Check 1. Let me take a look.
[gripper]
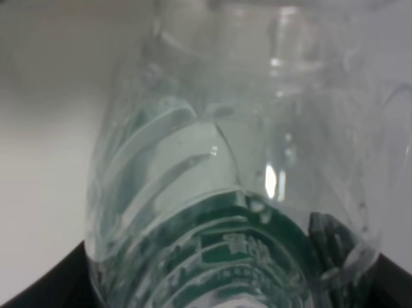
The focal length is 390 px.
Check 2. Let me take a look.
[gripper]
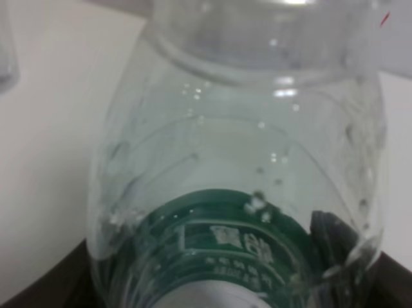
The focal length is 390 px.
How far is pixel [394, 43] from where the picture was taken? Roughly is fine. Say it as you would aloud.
thirty-five centimetres
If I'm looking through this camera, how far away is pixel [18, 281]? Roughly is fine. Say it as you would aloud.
eighteen centimetres
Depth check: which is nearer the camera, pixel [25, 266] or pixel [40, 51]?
pixel [25, 266]
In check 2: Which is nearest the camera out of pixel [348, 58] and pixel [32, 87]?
pixel [32, 87]
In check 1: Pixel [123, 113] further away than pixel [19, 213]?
yes
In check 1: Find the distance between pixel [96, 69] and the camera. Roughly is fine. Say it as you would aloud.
nineteen centimetres
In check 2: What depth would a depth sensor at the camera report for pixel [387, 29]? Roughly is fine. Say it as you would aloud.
thirty-four centimetres
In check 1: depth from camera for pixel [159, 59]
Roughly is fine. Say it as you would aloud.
twenty-two centimetres
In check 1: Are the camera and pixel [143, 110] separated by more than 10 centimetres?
yes
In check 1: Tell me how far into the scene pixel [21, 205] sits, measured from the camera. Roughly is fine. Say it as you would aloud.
eighteen centimetres
